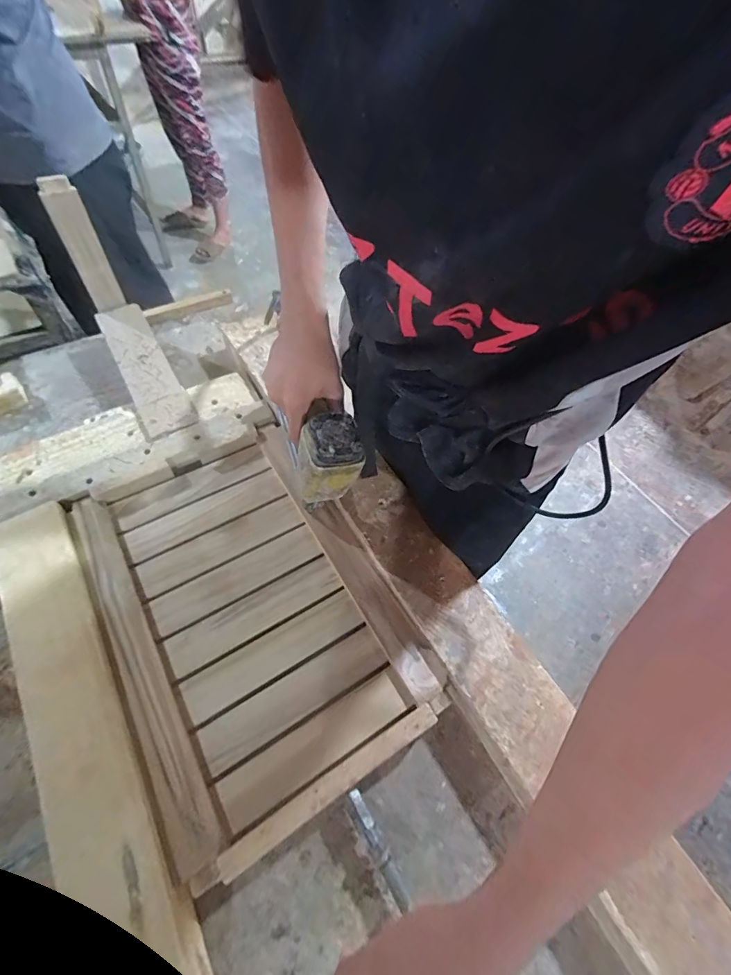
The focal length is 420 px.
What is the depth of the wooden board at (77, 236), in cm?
64.1
